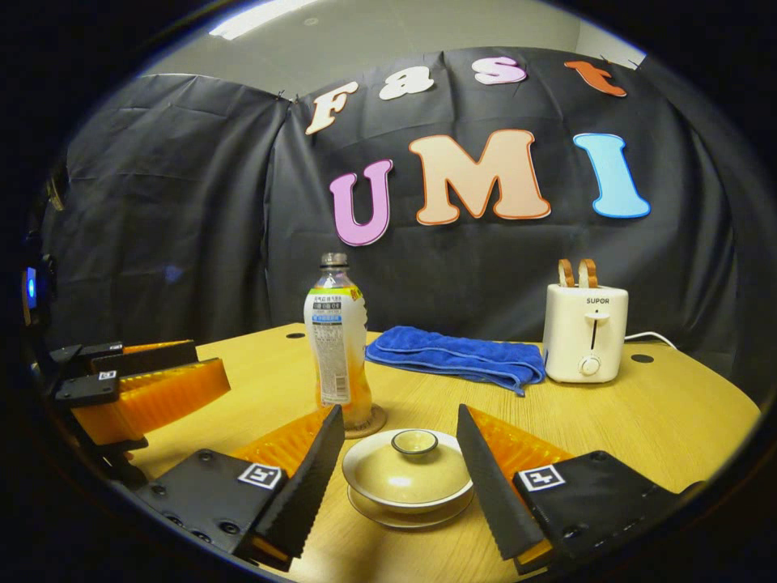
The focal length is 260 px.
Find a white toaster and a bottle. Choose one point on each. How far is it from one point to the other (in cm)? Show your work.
White toaster: pixel (584, 331), depth ≈ 31.8 cm
Bottle: pixel (336, 348), depth ≈ 23.0 cm
Difference across the image ≈ 32.4 cm
Depth difference = 31.8 - 23.0 = 8.8 cm
Straight-line distance = √(difference across the image² + depth difference²) = √(32.4² + 8.8²) = 33.6 cm
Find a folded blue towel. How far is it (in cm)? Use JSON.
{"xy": [456, 356], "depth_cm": 44.5}
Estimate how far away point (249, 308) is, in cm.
109.2
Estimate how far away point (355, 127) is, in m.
0.909
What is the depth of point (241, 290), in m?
1.063
